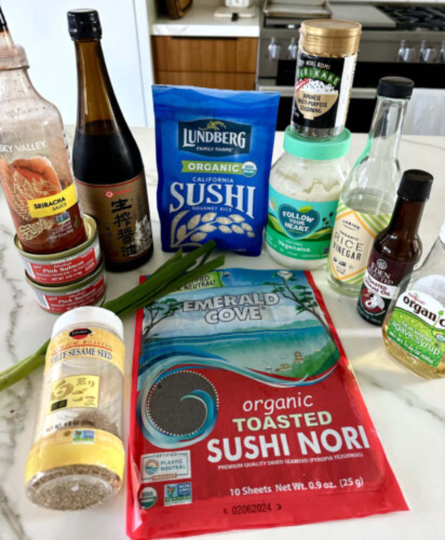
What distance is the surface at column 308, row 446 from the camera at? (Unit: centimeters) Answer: 60.8 centimeters.
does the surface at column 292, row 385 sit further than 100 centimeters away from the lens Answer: no
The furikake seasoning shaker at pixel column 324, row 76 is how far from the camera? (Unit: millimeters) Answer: It's 668 millimeters away.
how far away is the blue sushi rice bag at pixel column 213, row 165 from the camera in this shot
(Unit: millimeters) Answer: Estimated at 765 millimeters.
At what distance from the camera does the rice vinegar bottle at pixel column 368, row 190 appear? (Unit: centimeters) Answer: Somewhere near 74.8 centimeters.
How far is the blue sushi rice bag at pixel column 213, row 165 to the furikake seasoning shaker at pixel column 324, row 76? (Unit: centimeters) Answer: roughly 16.8 centimeters
